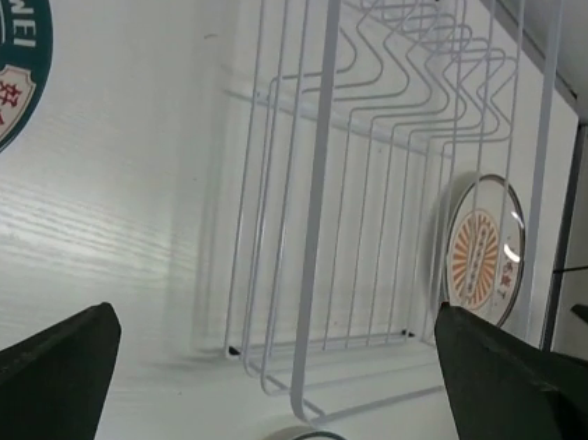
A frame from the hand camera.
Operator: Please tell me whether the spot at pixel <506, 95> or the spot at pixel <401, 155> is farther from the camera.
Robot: spot at pixel <506, 95>
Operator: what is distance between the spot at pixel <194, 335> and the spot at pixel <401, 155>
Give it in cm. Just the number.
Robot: 28.7
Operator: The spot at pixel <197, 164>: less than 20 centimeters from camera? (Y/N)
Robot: N
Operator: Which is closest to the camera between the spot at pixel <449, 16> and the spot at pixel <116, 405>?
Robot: spot at pixel <116, 405>
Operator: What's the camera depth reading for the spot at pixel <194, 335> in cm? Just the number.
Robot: 39.6
